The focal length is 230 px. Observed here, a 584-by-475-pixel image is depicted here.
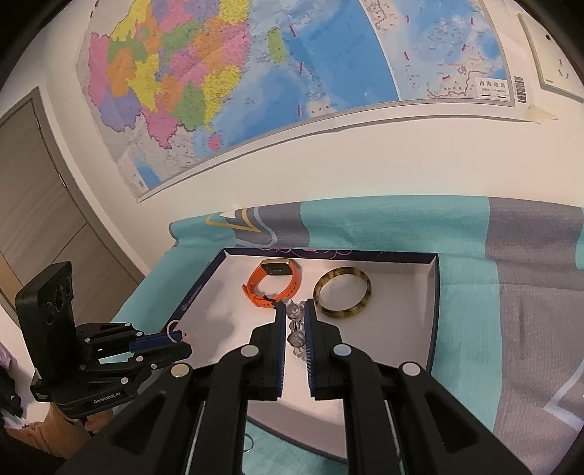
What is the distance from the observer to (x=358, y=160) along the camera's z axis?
0.243 meters

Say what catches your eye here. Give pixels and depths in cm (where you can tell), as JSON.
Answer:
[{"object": "door", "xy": [37, 219]}, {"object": "large map", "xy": [256, 73], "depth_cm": 20.6}, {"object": "clear bead bracelet", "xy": [296, 329]}, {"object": "watch", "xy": [272, 283], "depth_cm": 28.1}, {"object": "small ring", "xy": [248, 444]}]

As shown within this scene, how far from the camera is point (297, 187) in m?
0.316

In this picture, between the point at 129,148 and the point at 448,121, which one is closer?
the point at 448,121

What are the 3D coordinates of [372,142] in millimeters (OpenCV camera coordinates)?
(90, -124, 218)

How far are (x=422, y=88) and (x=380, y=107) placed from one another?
0.174ft

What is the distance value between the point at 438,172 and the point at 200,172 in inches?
15.64

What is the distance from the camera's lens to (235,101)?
0.808ft

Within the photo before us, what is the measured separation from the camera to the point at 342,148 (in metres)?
0.242

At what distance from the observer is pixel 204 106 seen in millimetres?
267

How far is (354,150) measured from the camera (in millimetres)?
237

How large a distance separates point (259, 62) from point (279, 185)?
185 mm

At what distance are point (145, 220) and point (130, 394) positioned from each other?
77.5cm

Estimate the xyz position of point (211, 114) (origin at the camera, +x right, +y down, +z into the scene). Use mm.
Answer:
(-123, -209, 275)

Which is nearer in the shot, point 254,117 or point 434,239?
point 434,239

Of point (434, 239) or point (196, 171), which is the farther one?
point (196, 171)

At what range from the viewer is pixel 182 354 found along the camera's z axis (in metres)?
0.167

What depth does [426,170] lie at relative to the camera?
208 millimetres
